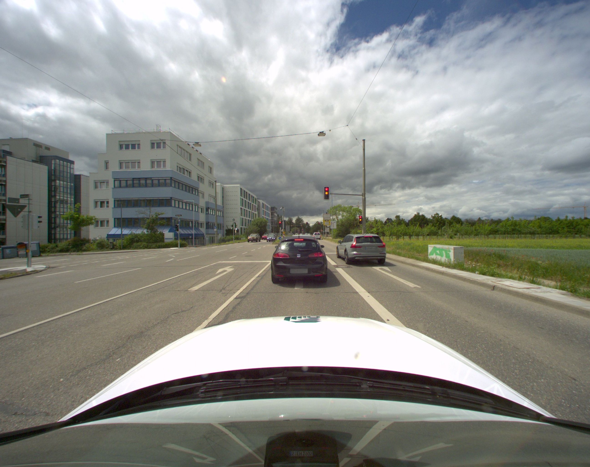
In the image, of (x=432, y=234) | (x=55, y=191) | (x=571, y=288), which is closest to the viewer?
(x=571, y=288)

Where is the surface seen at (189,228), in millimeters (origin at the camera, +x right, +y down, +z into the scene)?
(-23037, -745, 46225)

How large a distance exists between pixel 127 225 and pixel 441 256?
49.4 m

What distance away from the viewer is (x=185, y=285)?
22.0ft

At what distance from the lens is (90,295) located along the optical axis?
584 centimetres

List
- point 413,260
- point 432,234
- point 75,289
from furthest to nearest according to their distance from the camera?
point 432,234
point 413,260
point 75,289

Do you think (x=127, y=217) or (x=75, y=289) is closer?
(x=75, y=289)

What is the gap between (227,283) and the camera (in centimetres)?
693

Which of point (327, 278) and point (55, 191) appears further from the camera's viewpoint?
point (55, 191)

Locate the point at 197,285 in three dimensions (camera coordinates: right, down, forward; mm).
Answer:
(-3058, 1580, 6659)

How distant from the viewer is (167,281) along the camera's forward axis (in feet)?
24.1

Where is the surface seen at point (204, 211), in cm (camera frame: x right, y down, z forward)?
(-2362, -507, 5494)

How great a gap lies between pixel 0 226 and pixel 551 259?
75316mm

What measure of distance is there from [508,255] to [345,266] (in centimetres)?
1268

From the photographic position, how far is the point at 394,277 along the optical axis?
7380mm

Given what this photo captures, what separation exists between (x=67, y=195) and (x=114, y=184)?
2264 cm

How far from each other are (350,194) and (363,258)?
44.0ft

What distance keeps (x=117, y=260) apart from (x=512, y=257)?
1038 inches

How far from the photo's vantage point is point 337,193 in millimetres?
22186

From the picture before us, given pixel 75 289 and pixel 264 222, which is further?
pixel 264 222

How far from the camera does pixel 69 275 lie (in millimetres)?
9561

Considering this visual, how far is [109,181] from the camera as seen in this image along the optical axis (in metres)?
42.1

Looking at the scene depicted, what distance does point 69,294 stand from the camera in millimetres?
6106
